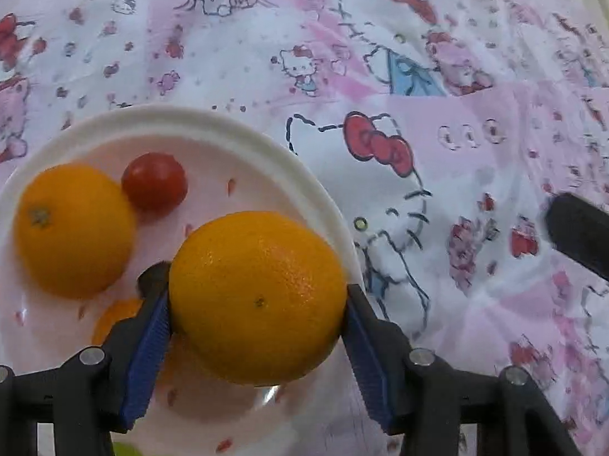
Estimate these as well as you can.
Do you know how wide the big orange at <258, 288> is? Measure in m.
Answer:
0.055 metres
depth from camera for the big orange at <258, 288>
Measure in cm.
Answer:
9.6 centimetres
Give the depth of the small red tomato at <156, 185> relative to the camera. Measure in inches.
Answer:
6.2 inches
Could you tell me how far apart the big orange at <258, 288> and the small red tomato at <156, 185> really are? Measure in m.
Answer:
0.084 metres
